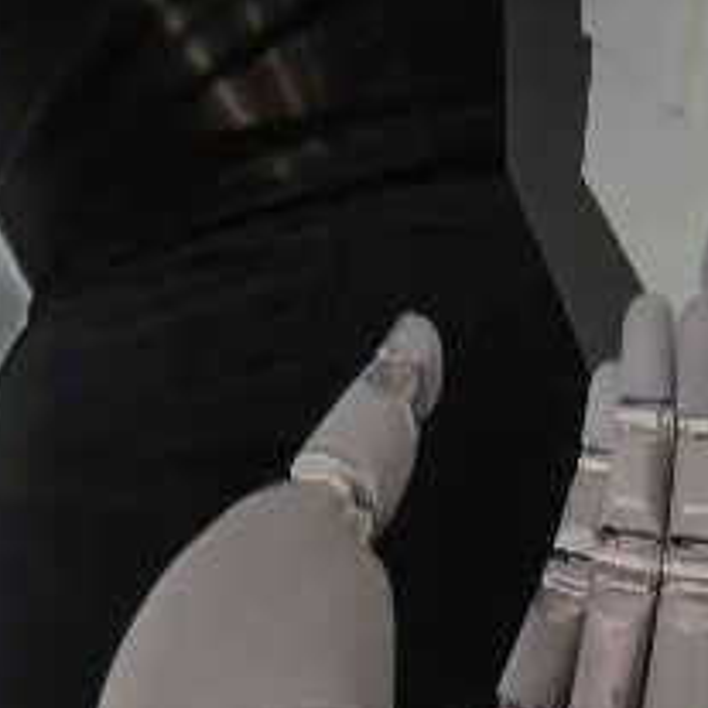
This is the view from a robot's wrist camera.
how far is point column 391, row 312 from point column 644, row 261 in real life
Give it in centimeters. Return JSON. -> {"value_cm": 86.2}
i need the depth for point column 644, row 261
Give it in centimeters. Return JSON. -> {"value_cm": 27.8}
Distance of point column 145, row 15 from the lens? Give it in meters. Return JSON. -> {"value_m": 1.206}
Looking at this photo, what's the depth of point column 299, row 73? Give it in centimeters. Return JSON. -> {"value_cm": 137.8}
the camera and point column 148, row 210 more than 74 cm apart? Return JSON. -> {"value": true}
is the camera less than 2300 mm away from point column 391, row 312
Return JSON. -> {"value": true}
